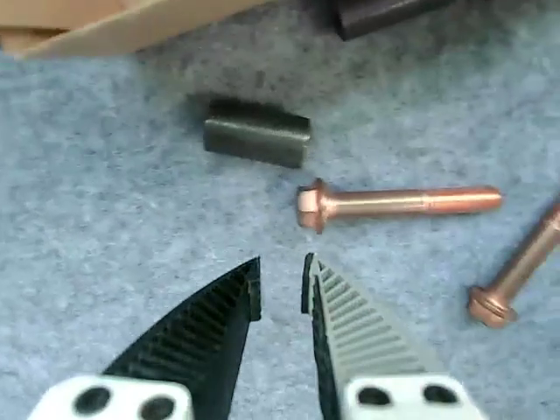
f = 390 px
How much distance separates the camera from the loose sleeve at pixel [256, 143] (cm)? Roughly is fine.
13 cm
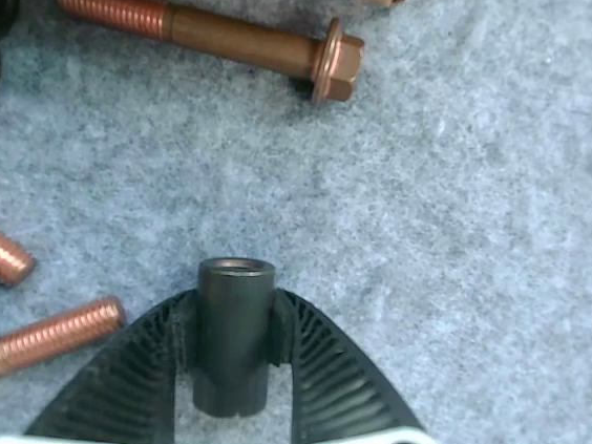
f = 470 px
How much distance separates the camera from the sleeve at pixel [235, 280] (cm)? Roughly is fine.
11 cm
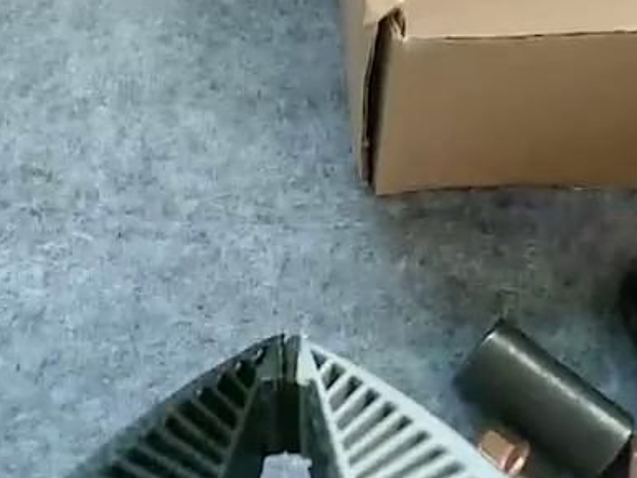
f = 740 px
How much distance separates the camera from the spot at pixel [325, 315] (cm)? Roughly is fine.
17 cm
